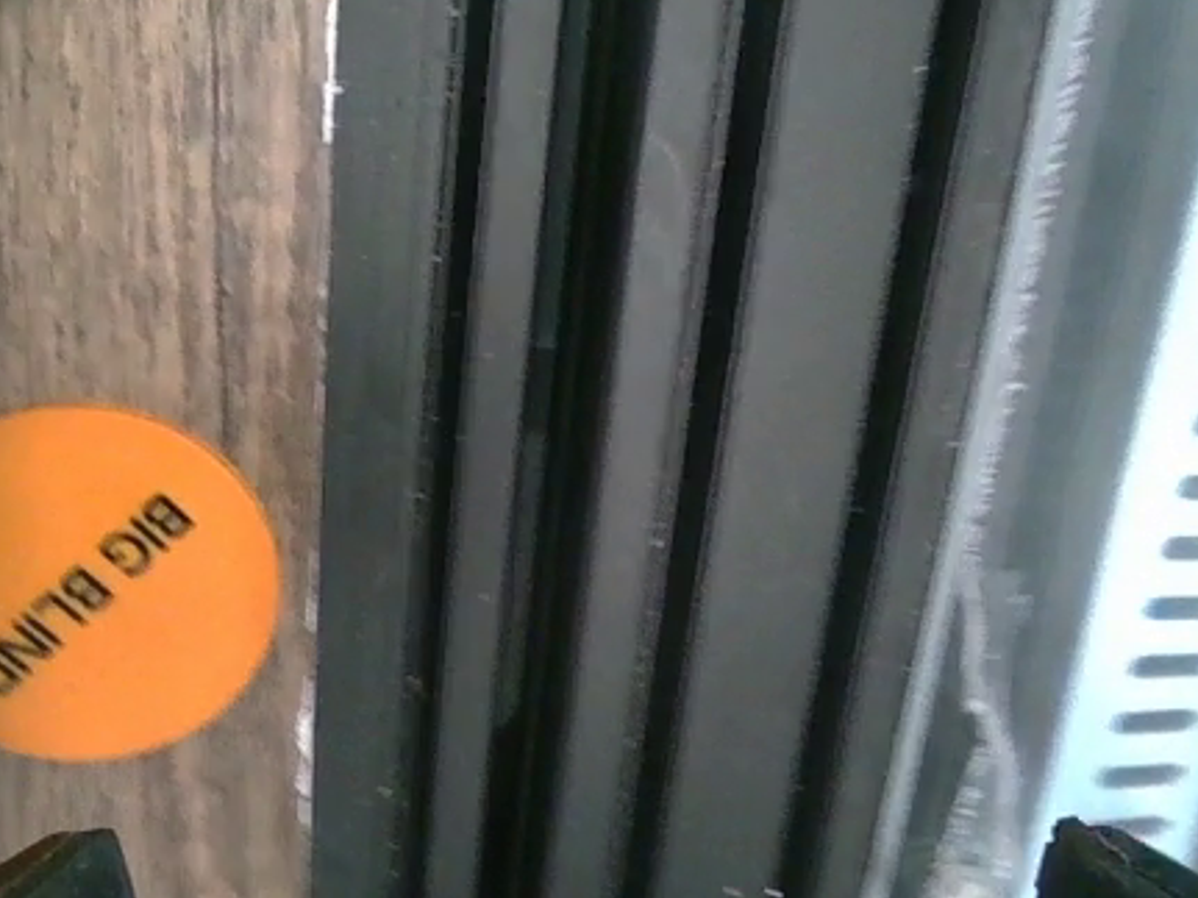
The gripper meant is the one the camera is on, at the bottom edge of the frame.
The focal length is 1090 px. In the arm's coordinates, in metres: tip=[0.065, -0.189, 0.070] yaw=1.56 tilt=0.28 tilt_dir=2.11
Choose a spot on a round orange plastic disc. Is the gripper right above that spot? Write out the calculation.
Round orange plastic disc: pixel (76, 562)
Where the gripper would land: (470, 607)
Gap right in the image ≈ -0.050 m
Gap up in the image ≈ 0.013 m
Image right, in the arm's axes = (cos(yaw), sin(yaw)) = (cos(1.56), sin(1.56)) = (0.011, 1.000)
Image up, in the arm's axes = (-sin(yaw), cos(yaw)) = (-1.000, 0.011)
Move = gap right · image right + gap up · image up = -0.050 · (0.011, 1.000) + 0.013 · (-1.000, 0.011) = (-0.014, -0.050) m
New position = tip + move = (0.065, -0.189) + (-0.014, -0.050) = (0.051, -0.239) m
Distance to move = √((-0.014)² + (-0.050)²) = 0.052 m
Lined up (within 0.02 m)? 0.052 ≥ 0.02, so no
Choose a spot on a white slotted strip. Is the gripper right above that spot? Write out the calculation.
White slotted strip: pixel (1152, 779)
Where the gripper would land: (470, 607)
Gap right in the image ≈ 0.124 m
Gap up in the image ≈ -0.047 m
Image right, in the arm's axes = (cos(yaw), sin(yaw)) = (cos(1.56), sin(1.56)) = (0.011, 1.000)
Image up, in the arm's axes = (-sin(yaw), cos(yaw)) = (-1.000, 0.011)
Move = gap right · image right + gap up · image up = 0.124 · (0.011, 1.000) + (-0.047) · (-1.000, 0.011) = (0.048, 0.123) m
New position = tip + move = (0.065, -0.189) + (0.048, 0.123) = (0.113, -0.066) m
Distance to move = √(0.048² + 0.123²) = 0.132 m
Lined up (within 0.02 m)? 0.132 ≥ 0.02, so no
